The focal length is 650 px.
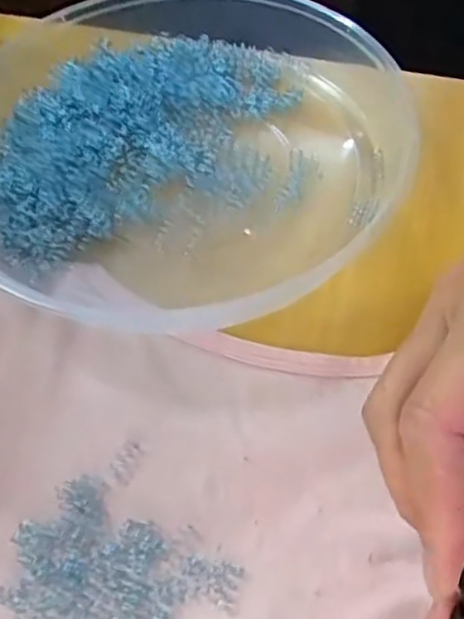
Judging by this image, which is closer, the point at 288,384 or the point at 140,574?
the point at 140,574

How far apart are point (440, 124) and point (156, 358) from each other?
8.09 inches

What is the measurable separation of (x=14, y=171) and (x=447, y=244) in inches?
9.30

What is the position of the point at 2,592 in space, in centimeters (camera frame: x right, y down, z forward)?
(-8.4, 10.6, 26.4)

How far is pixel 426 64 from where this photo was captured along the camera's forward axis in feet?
2.07

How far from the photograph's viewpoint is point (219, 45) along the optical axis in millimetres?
397

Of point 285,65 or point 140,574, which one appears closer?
point 140,574

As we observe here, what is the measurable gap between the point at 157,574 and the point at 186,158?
0.21 metres

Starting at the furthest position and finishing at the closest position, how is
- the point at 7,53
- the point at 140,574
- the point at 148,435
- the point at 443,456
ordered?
the point at 7,53 → the point at 148,435 → the point at 140,574 → the point at 443,456

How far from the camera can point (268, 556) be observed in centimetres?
25.7

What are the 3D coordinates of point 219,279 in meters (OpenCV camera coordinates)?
(-0.004, -0.015, 0.318)

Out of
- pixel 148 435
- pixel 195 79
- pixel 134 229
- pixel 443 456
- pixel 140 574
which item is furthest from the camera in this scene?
pixel 195 79

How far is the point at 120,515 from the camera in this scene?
27.2 centimetres

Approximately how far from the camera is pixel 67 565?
265mm

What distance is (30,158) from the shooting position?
35.2cm

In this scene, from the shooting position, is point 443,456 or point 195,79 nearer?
point 443,456

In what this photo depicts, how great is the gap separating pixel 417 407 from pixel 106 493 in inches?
6.13

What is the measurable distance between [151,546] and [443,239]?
0.23 metres

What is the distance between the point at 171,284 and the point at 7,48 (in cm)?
22.1

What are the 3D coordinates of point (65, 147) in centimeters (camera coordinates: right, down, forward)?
(-8.3, -8.4, 35.4)

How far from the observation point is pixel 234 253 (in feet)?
1.07

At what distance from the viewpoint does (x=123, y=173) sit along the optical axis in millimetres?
353

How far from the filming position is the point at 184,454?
281 millimetres
